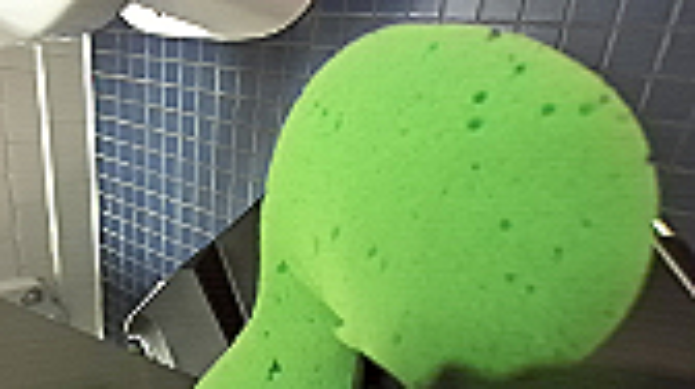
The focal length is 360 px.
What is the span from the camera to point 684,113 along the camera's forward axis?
420mm

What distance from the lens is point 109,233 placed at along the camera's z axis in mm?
1018

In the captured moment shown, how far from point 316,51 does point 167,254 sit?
24.90 inches

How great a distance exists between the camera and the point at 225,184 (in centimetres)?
77.4

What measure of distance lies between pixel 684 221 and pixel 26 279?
51.38 inches

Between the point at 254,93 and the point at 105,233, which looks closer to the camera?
the point at 254,93

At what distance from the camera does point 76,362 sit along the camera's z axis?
20.0 centimetres

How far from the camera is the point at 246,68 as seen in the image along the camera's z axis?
27.27 inches

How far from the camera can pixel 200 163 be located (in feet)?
2.62

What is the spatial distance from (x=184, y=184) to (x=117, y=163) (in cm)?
24.9

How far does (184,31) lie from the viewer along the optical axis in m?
0.71

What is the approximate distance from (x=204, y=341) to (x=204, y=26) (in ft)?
1.59

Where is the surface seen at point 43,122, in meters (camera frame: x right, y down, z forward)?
(-0.714, -0.184, 0.869)

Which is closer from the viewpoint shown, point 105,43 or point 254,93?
point 254,93

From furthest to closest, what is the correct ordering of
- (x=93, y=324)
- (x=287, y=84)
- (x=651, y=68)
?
(x=93, y=324), (x=287, y=84), (x=651, y=68)

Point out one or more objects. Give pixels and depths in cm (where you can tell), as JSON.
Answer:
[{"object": "sponge", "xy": [457, 208]}, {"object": "blue floor tiles", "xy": [175, 155], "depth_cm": 83.0}]

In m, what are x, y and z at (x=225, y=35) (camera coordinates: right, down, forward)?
(-0.199, -0.288, 0.638)

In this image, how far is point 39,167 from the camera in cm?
88.7
